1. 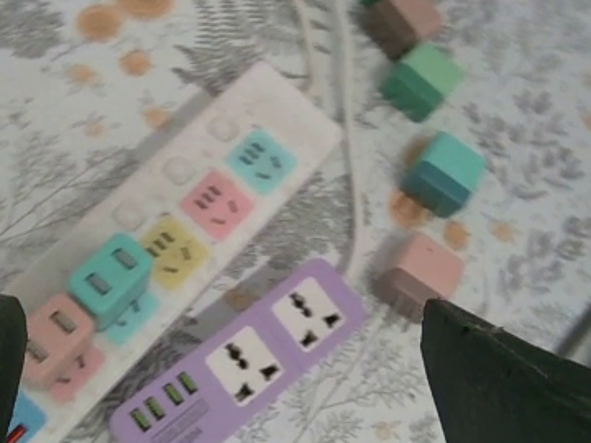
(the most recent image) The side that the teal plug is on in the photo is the right.
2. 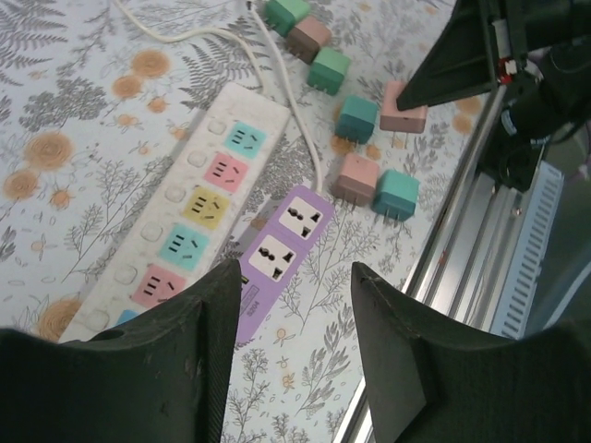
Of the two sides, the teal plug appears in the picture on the right.
